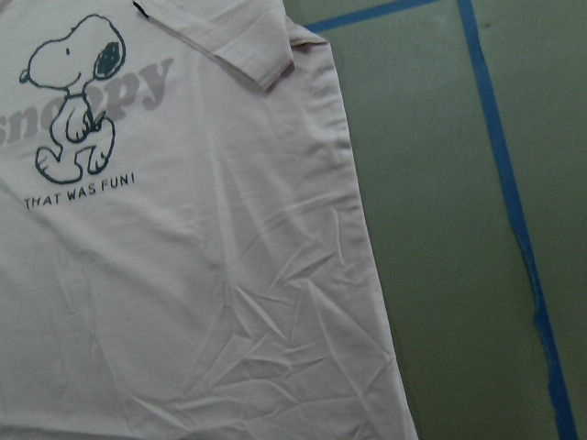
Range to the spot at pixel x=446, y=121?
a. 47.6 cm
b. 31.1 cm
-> b
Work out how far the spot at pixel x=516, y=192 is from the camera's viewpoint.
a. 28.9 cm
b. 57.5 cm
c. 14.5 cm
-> a
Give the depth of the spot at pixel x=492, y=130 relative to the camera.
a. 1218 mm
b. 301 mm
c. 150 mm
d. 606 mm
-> b
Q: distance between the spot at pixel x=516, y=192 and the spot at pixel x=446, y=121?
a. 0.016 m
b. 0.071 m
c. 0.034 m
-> b
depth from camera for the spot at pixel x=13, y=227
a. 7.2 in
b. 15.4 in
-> b
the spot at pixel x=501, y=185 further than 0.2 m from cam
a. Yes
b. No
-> a
